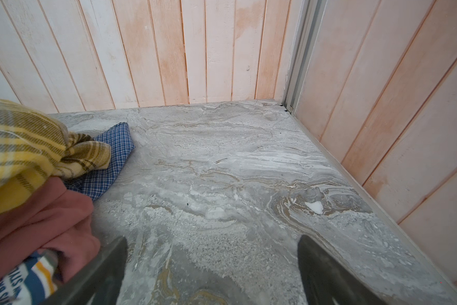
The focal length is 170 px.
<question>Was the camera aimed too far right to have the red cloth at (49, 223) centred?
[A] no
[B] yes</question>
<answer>B</answer>
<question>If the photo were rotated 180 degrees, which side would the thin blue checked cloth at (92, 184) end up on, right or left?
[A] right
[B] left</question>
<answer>A</answer>
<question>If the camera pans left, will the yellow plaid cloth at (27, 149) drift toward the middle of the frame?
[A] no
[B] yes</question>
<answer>B</answer>
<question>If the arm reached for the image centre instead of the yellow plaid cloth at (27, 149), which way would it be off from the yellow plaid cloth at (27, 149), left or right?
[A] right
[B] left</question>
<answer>A</answer>
